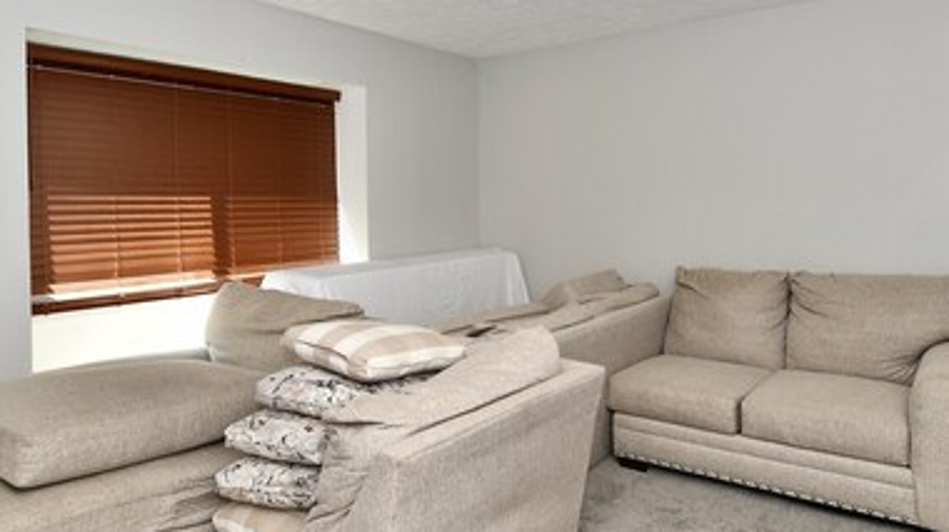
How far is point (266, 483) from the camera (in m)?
2.06
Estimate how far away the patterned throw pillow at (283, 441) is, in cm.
208.8
